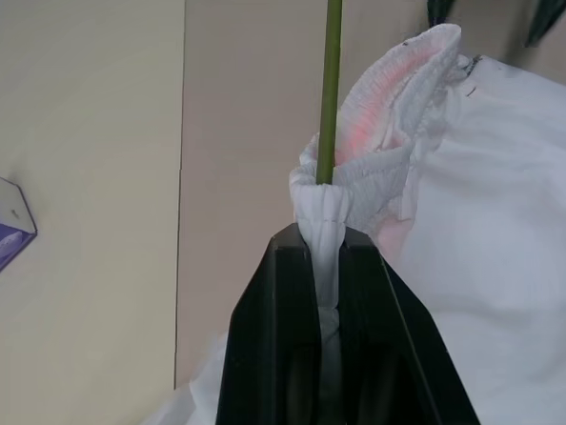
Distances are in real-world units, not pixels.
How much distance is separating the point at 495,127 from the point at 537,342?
0.14 m

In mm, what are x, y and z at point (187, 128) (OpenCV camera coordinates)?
(-92, -81, 359)

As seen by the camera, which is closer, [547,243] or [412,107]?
[412,107]

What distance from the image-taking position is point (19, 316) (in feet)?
1.14

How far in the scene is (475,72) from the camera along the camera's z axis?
0.27 meters

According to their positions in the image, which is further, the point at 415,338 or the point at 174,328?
the point at 174,328

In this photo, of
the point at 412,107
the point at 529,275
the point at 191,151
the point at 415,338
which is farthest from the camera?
the point at 191,151

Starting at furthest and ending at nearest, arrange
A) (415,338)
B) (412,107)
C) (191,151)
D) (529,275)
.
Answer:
(191,151), (529,275), (412,107), (415,338)

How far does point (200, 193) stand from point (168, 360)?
13.6 cm

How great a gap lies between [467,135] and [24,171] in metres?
0.47

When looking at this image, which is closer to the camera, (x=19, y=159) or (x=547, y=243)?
(x=547, y=243)

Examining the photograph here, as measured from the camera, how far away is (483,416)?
18.9cm

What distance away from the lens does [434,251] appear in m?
0.23

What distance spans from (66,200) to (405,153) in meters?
0.38

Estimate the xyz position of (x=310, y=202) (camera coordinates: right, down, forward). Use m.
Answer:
(0.006, -0.002, 0.081)

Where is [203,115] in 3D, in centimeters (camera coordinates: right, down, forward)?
(-7.6, -9.3, 35.8)

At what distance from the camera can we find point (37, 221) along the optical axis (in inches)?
15.33

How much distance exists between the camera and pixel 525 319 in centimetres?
20.0

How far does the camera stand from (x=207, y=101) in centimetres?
36.3

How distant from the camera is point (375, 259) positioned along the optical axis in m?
0.07

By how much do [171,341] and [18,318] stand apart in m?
0.18

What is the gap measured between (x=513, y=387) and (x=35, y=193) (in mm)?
463

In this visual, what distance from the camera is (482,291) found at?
210mm
